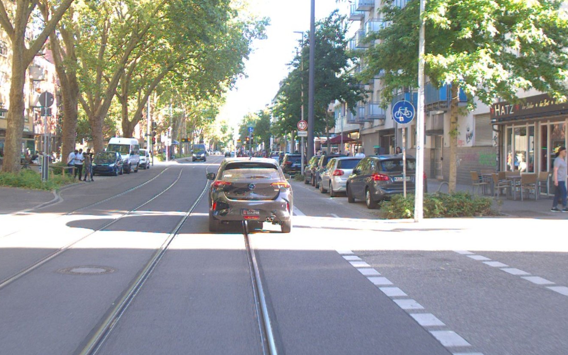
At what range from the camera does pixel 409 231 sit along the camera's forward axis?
1474 cm

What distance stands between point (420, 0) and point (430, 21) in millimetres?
650

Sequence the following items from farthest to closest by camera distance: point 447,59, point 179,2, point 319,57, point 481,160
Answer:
point 319,57 → point 179,2 → point 481,160 → point 447,59

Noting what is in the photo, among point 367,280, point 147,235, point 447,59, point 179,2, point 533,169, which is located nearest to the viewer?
point 367,280

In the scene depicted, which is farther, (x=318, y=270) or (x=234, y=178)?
(x=234, y=178)

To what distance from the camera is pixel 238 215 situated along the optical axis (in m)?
13.1

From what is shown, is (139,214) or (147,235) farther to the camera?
(139,214)

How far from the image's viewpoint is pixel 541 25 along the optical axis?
17.7 meters

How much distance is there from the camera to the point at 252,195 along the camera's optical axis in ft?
43.0

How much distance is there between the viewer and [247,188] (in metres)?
13.2

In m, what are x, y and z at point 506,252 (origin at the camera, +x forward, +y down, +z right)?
(11.21, 1.13, 3.55)

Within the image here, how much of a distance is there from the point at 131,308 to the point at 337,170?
19990mm

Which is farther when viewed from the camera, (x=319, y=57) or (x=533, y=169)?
(x=319, y=57)

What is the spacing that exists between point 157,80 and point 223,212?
5762 centimetres

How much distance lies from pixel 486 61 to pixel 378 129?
36.2 metres

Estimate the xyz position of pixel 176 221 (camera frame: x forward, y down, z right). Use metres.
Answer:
(15.92, 0.96, -2.47)

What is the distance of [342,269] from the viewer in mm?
9628

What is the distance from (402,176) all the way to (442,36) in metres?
4.72

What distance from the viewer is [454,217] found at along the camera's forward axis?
17.5 m

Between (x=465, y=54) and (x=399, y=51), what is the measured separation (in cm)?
179

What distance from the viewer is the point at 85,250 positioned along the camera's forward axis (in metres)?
11.0

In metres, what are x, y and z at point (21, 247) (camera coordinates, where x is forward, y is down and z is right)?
(11.15, 1.10, -4.29)

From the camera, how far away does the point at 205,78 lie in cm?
7065
